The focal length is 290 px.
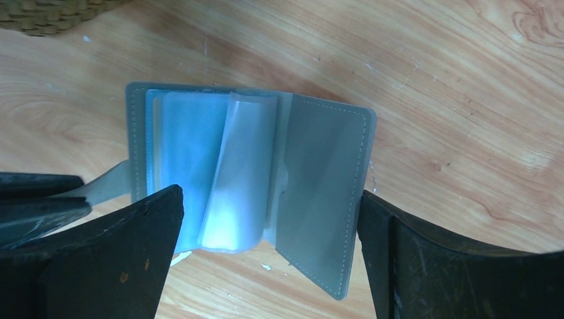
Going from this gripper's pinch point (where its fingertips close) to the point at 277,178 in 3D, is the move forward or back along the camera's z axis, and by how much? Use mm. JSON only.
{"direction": "forward", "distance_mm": 21}

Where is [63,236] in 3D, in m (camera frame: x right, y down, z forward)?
(-0.063, 0.023, 0.082)

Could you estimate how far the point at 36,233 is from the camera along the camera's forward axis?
115 mm

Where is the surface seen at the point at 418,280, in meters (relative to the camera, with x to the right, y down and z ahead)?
(0.039, 0.035, 0.080)

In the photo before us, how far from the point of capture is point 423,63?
17.3 centimetres

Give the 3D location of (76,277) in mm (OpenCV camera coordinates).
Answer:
(-51, 30, 70)

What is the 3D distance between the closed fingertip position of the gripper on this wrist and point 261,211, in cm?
2.5

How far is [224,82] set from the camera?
0.18 metres

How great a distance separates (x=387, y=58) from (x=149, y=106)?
0.14 metres

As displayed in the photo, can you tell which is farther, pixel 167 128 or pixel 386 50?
pixel 386 50

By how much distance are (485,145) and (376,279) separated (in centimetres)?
13.5

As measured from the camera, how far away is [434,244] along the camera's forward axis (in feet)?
0.24

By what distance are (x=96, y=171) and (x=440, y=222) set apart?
0.25 meters

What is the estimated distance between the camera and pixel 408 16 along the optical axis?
0.17 metres

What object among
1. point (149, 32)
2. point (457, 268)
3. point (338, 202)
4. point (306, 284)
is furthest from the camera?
point (306, 284)

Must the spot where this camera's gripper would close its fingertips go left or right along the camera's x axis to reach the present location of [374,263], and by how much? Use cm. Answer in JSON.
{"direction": "right", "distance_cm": 4.5}

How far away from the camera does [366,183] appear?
196mm

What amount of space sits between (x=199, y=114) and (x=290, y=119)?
5.0 centimetres

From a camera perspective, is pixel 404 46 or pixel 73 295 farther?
pixel 404 46

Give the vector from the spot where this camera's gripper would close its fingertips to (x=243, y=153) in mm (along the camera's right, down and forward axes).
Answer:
(-13, -20, 4)

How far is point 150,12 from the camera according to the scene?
16.6cm

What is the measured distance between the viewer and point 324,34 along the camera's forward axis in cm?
16.9

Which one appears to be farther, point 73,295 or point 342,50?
point 342,50

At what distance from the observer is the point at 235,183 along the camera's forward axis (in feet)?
0.52

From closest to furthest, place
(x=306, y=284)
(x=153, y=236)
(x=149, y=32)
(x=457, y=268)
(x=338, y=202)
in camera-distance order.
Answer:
1. (x=457, y=268)
2. (x=153, y=236)
3. (x=338, y=202)
4. (x=149, y=32)
5. (x=306, y=284)

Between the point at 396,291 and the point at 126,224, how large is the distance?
3.66 inches

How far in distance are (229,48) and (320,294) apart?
0.19 metres
